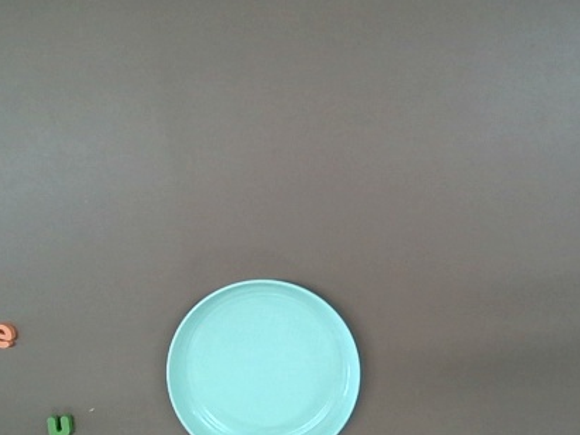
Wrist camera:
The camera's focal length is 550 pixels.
> How far from the camera would you say point x=233, y=363 is in metres? Answer in JSON.
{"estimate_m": 0.566}
> Measure point x=43, y=428 to point x=103, y=136, straight line. [metres] Answer in JSON.
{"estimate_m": 0.321}
> Could you work out the distance between point x=270, y=319 and point x=136, y=209 in metres? Answer in JSON.
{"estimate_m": 0.178}
> Camera distance of point x=85, y=290 in metres? Answer in JSON.
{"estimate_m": 0.571}
> How far does the camera sit from point x=103, y=136 in metres? Answer in JSON.
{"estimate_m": 0.564}
> How far is point x=120, y=99 from where the picture was taken in metres? Answer in JSON.
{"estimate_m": 0.562}
> How far is point x=136, y=209 from where the picture was taken in metres? Answer in JSON.
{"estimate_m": 0.567}
